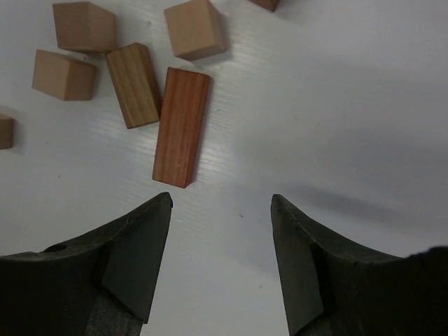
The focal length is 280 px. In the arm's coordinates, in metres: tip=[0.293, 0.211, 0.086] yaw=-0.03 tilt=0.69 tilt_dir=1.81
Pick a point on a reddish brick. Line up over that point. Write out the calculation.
Reddish brick: at (182, 126)
Going straight down, the gripper lands at: (244, 169)
Error right in the picture ≈ -0.045 m
Error up in the picture ≈ 0.035 m
Picture right, in the arm's axes = (cos(yaw), sin(yaw)) = (cos(-0.03), sin(-0.03)) = (1.000, -0.030)
Picture up, in the arm's axes = (-sin(yaw), cos(yaw)) = (0.030, 1.000)
Move = error right * picture right + error up * picture up = -0.045 * (1.000, -0.030) + 0.035 * (0.030, 1.000) = (-0.044, 0.036) m
Goal = tip + move = (0.293, 0.211) + (-0.044, 0.036) = (0.249, 0.247) m
Length of the move = sqrt((-0.044)^2 + 0.036^2) = 0.057 m
Already lined up (within 0.02 m)? 0.057 >= 0.02, so no
